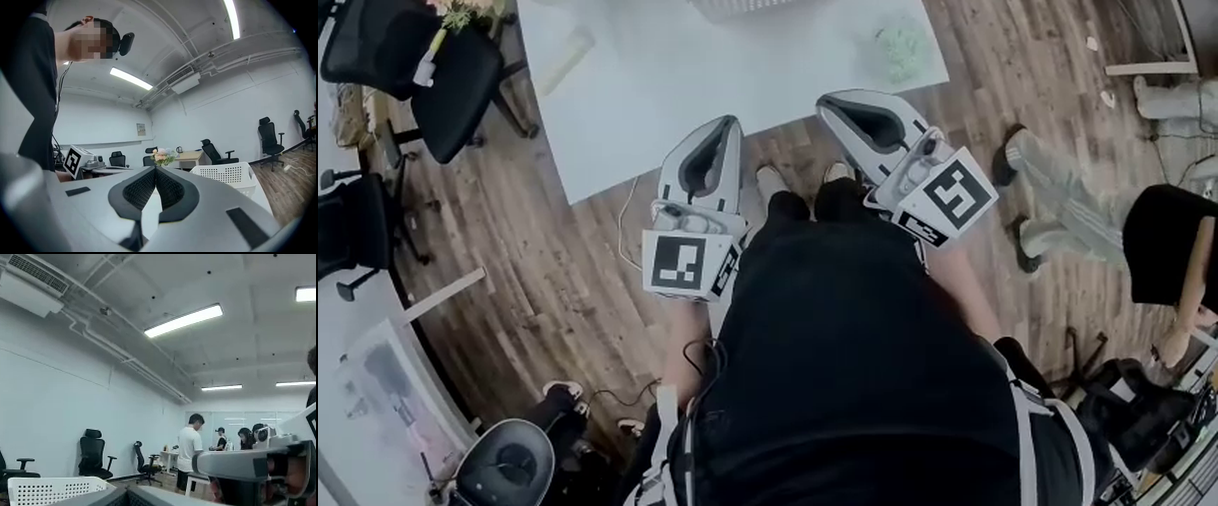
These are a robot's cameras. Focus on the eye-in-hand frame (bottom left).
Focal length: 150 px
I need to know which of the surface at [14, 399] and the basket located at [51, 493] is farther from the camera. the surface at [14, 399]
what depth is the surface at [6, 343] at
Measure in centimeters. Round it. 169 centimeters
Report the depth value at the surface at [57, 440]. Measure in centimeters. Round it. 213 centimeters
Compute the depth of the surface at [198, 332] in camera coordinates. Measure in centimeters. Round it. 387 centimeters
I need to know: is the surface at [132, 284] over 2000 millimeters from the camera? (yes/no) yes
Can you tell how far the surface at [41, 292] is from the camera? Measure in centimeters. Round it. 165 centimeters
